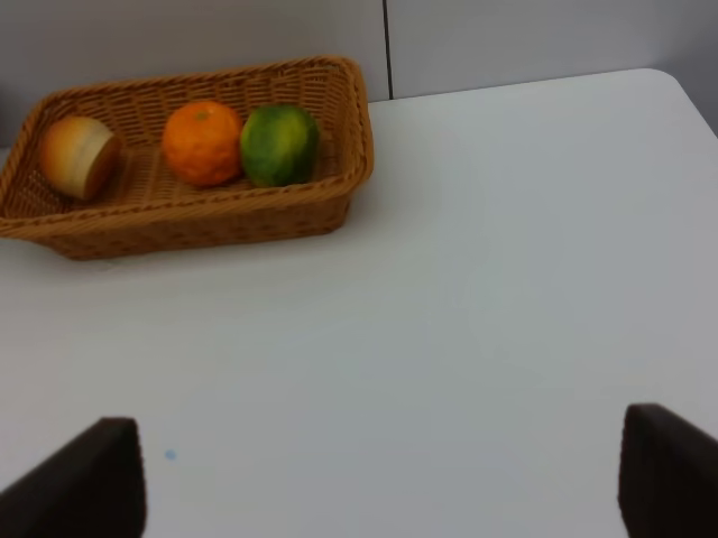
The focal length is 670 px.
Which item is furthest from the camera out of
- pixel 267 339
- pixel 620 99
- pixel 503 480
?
pixel 620 99

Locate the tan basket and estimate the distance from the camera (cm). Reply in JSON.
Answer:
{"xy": [190, 219], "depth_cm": 50.4}

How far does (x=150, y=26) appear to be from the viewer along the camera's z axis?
0.63 m

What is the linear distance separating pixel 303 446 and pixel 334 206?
0.19 meters

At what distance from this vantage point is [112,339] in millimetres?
501

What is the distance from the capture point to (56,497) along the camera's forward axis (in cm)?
9.1

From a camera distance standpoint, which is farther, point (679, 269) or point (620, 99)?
point (620, 99)

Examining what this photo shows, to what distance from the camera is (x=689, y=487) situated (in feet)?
0.32

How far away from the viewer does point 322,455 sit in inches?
16.50

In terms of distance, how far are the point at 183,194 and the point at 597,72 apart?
1.393 feet

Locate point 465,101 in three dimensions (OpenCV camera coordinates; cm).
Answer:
(10.5, -17.1, 67.0)

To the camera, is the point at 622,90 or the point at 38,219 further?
the point at 622,90

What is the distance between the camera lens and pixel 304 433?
0.43 m

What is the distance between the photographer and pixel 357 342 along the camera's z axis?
0.48m

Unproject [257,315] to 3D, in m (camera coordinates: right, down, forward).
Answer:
(-0.075, 0.030, 0.503)

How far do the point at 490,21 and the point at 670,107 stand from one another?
0.18 m

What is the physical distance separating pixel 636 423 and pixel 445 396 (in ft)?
1.09

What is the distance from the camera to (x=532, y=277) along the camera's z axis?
0.50m
